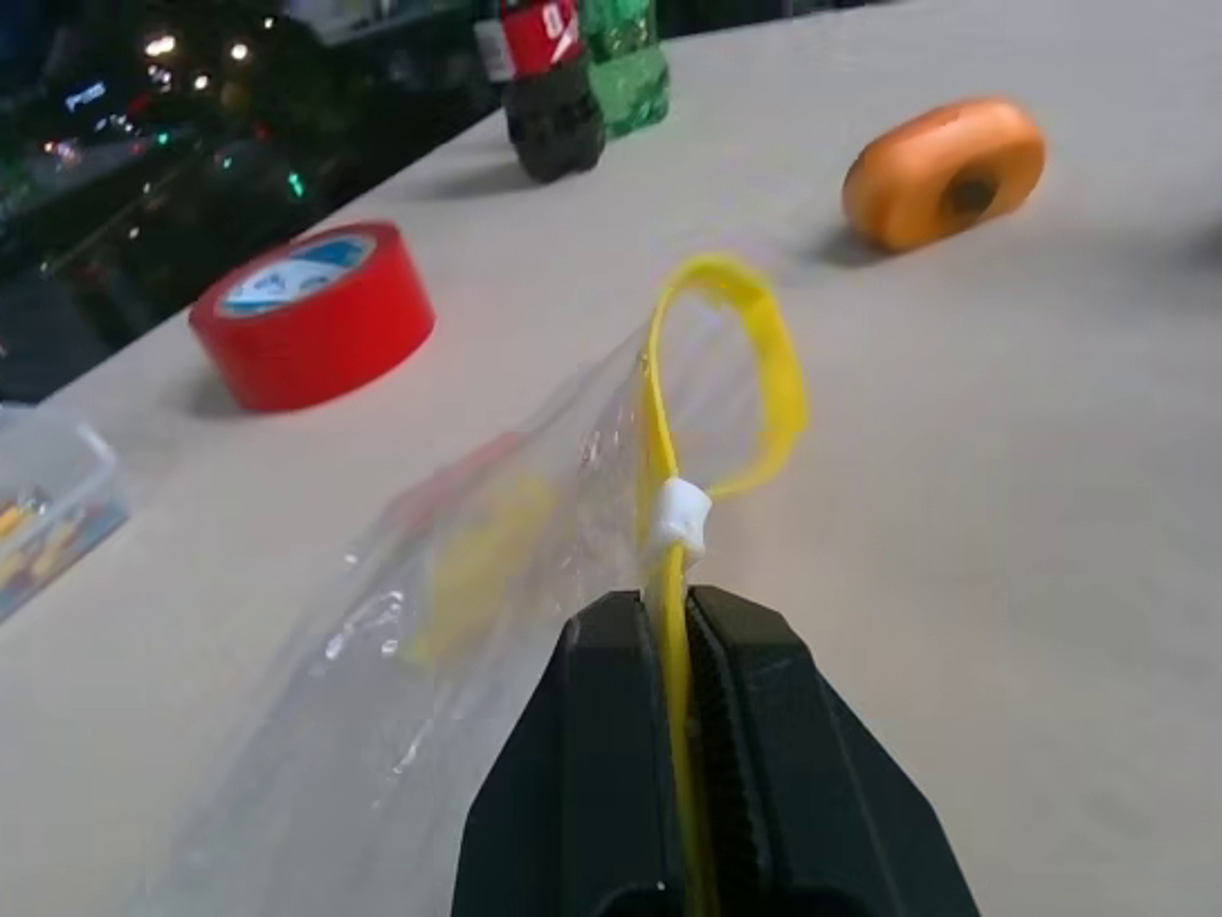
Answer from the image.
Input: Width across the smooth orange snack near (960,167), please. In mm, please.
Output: 43
